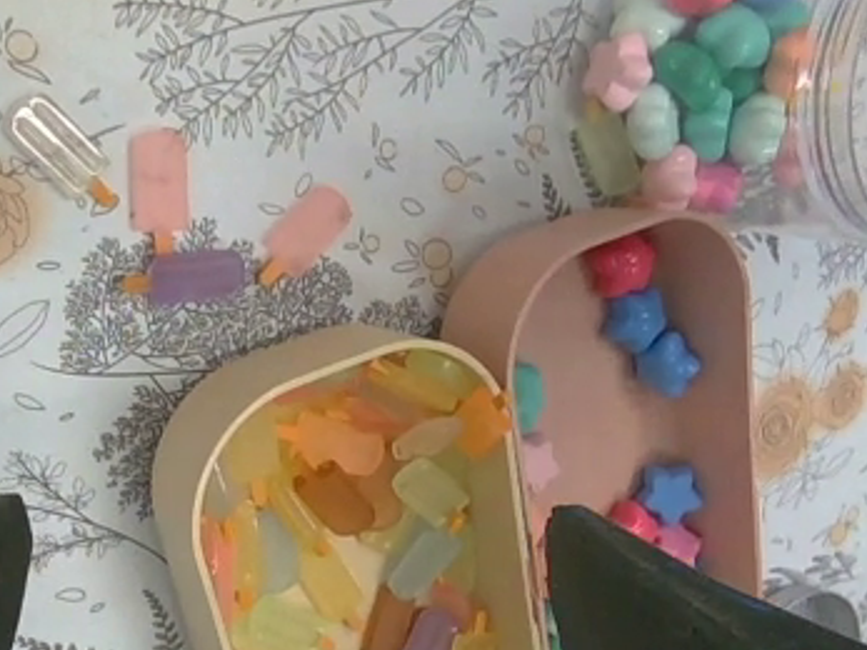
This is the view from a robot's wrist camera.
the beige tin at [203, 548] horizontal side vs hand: left
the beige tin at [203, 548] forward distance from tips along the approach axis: 6.0 cm
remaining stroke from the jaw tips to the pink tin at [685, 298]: 16.2 cm
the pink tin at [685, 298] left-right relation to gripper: right
